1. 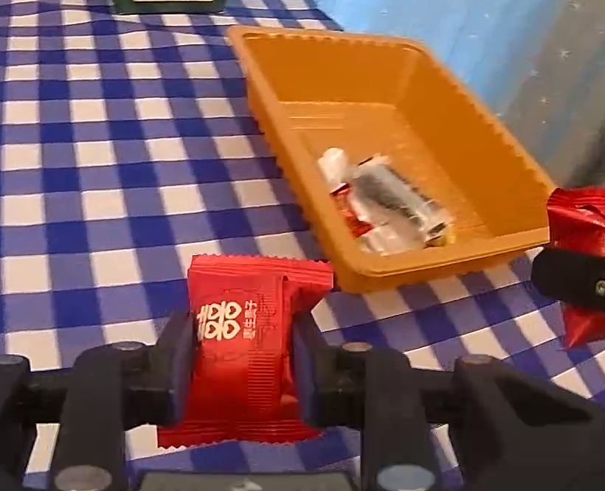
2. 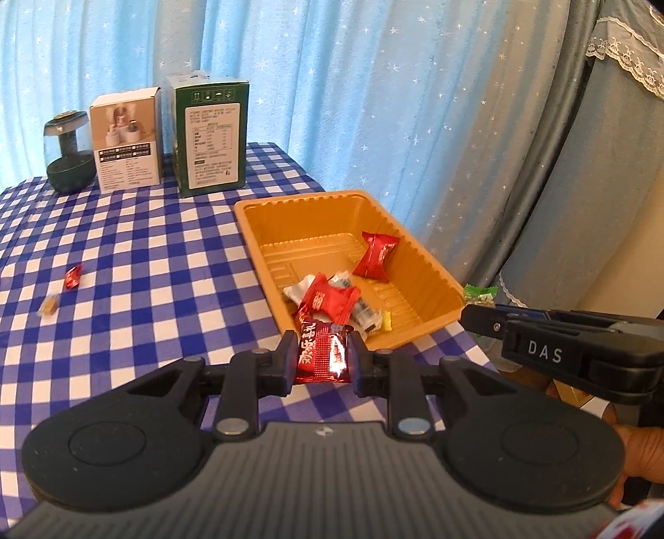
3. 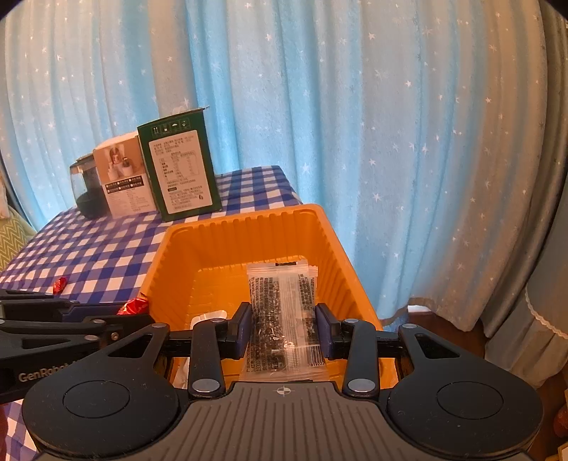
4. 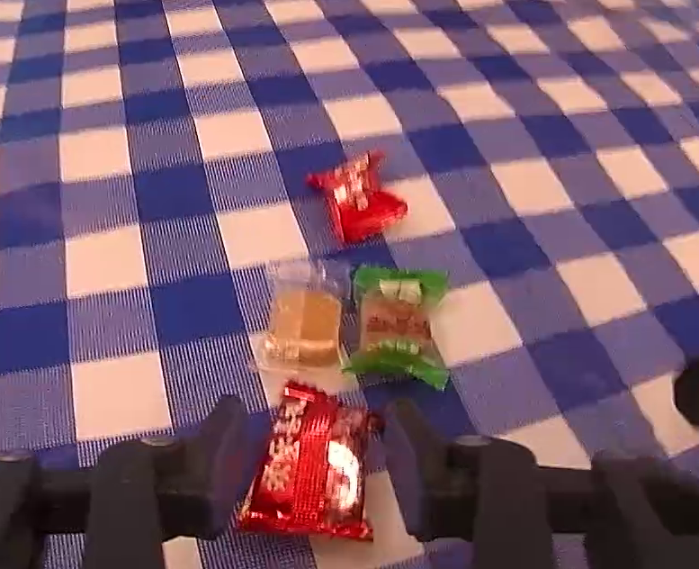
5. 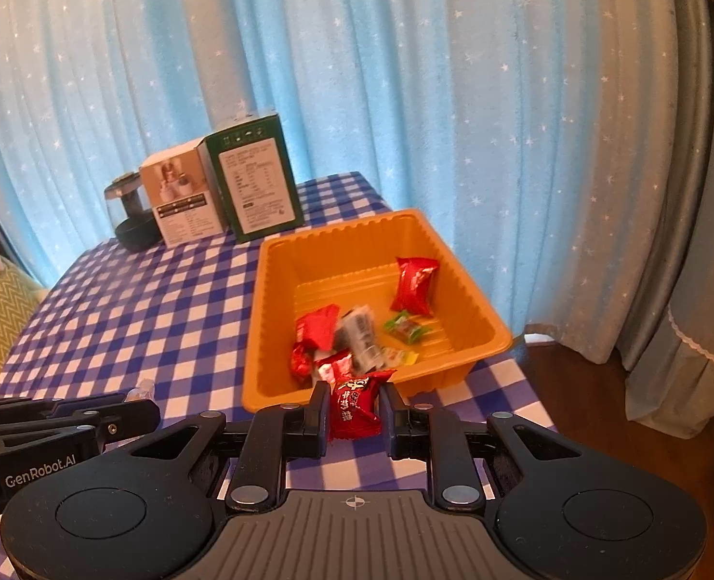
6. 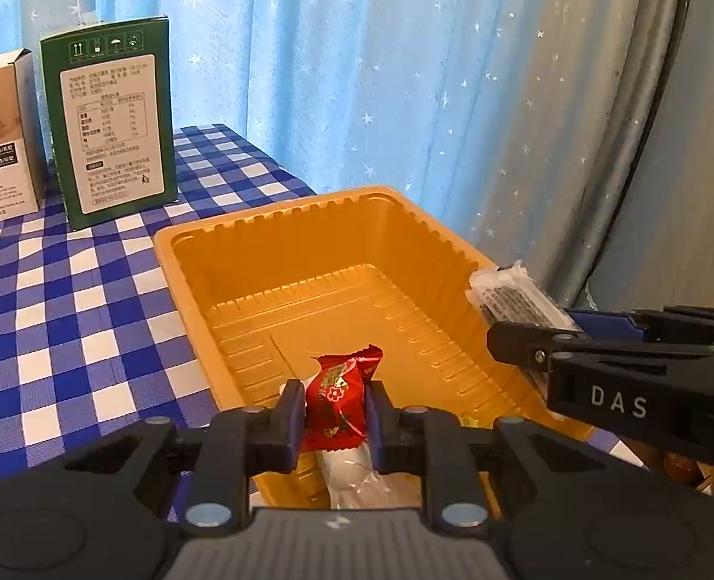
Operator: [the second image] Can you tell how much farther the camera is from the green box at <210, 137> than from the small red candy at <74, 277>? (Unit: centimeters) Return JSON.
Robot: {"answer_cm": 15.4}
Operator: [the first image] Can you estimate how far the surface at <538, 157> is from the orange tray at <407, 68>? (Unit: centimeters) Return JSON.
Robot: {"answer_cm": 86.6}
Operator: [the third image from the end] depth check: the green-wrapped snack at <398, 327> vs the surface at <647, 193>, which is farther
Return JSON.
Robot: {"answer": "surface at <647, 193>"}
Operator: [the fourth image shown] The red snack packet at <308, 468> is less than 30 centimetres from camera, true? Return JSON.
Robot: {"answer": true}
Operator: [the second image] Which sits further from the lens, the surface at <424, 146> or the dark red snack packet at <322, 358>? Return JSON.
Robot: {"answer": "surface at <424, 146>"}
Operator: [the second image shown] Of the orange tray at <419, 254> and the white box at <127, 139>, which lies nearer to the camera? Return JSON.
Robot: {"answer": "orange tray"}
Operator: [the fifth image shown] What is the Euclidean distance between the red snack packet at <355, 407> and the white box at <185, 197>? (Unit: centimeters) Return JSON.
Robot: {"answer_cm": 62.9}
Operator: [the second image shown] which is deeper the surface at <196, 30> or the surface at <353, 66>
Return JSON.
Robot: {"answer": "surface at <353, 66>"}
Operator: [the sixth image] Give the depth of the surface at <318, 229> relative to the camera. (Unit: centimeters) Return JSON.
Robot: {"answer_cm": 35.5}
